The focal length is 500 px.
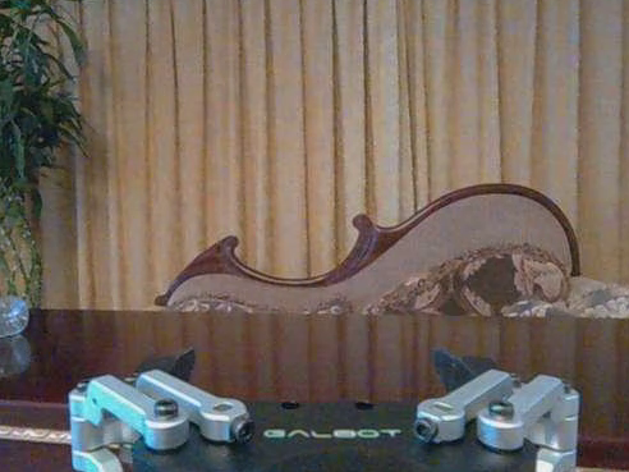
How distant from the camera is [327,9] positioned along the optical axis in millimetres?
2538

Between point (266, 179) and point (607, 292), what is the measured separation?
1.63m

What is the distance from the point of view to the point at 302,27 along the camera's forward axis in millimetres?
2562

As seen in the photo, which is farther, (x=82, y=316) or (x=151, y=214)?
(x=151, y=214)

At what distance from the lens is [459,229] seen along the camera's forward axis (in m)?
1.94

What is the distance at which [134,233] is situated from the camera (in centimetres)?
276.7

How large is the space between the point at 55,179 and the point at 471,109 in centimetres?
228.7

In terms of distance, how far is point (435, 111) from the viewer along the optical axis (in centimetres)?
250.5

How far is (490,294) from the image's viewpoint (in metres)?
1.68

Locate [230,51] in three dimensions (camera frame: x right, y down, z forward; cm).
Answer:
(-44.3, -97.0, 262.5)

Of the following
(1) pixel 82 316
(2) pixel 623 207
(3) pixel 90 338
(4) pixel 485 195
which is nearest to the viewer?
(3) pixel 90 338

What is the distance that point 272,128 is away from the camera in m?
2.60

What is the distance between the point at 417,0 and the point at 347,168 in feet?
2.91

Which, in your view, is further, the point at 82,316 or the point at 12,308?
the point at 82,316

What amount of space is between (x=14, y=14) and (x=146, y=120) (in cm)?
76.6

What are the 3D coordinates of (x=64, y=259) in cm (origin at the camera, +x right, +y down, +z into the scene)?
(-144.6, 13.3, 281.9)

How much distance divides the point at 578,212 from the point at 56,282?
9.208 ft

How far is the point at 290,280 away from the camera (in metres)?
2.10

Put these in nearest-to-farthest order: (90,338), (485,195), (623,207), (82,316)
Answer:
(90,338), (82,316), (485,195), (623,207)

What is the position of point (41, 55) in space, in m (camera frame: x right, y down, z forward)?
(-1.255, -0.830, 2.241)

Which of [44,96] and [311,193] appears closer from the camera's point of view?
[44,96]

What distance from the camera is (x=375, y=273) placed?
2.01 metres

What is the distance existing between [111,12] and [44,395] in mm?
2744
